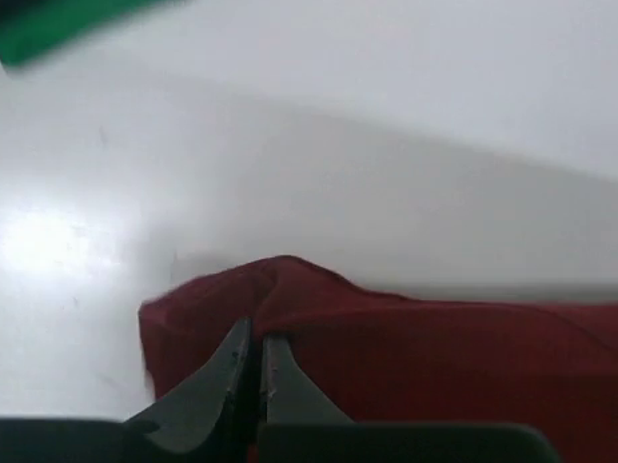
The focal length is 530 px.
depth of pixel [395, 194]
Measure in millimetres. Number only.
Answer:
428
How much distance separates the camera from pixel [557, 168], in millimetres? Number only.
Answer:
473
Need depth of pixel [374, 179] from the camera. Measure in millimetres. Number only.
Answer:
424
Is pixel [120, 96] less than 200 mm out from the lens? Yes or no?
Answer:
no
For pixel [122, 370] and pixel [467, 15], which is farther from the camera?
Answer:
pixel [467, 15]
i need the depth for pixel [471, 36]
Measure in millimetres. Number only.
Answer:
458
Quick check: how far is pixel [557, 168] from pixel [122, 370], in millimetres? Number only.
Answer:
398
